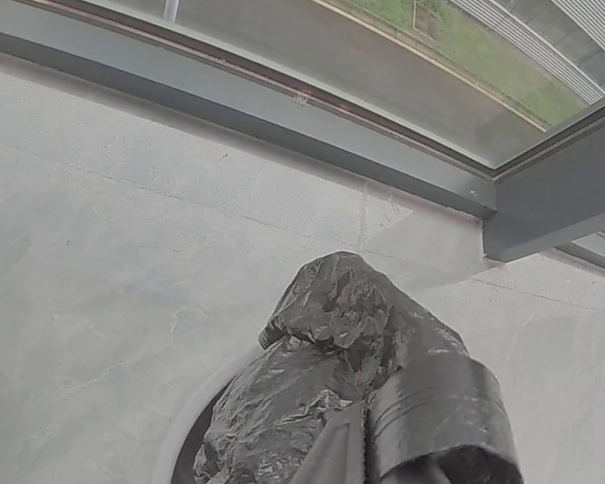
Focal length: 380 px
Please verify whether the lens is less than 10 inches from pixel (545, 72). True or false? false
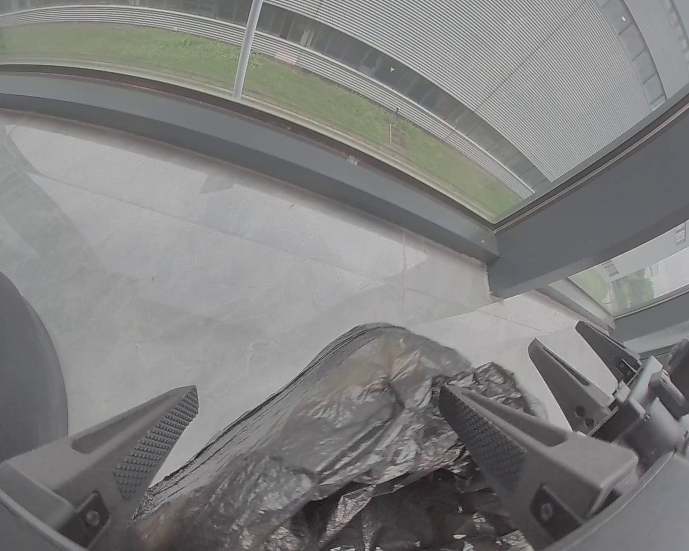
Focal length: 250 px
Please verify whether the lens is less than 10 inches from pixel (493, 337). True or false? false
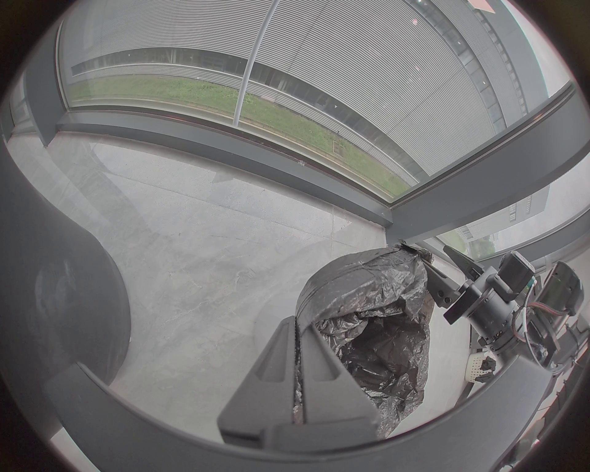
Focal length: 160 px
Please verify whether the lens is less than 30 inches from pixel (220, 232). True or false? true
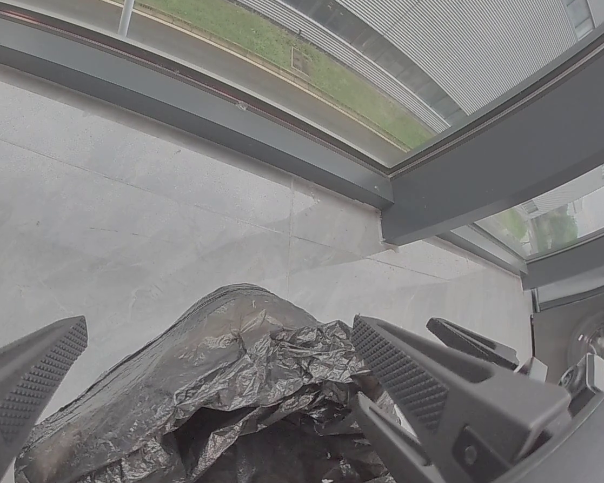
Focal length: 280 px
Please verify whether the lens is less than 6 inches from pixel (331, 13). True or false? false
